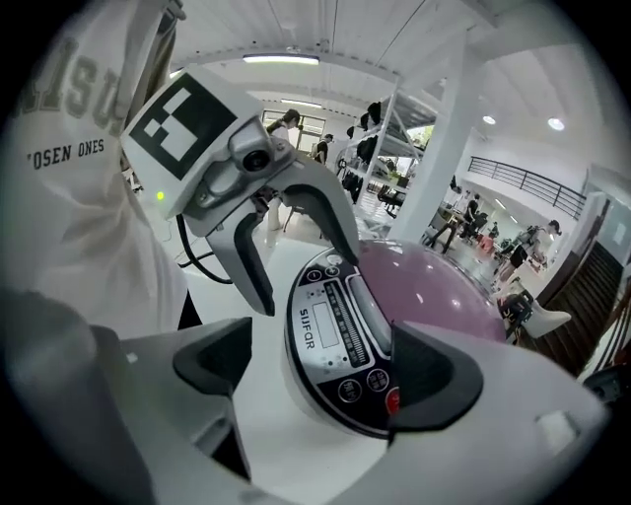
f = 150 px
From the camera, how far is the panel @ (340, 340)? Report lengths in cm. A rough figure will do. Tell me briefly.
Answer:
The panel @ (340, 340) has a depth from the camera of 10cm.
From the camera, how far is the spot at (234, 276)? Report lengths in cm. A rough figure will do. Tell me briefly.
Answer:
The spot at (234, 276) has a depth from the camera of 13cm.
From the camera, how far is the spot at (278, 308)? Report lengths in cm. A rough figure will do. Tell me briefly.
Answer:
The spot at (278, 308) has a depth from the camera of 33cm.
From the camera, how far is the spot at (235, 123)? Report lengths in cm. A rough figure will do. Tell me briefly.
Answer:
The spot at (235, 123) has a depth from the camera of 8cm.
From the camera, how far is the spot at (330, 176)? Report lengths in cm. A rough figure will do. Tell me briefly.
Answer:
The spot at (330, 176) has a depth from the camera of 13cm.
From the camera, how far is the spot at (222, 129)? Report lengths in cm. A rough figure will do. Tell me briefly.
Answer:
The spot at (222, 129) has a depth from the camera of 8cm.
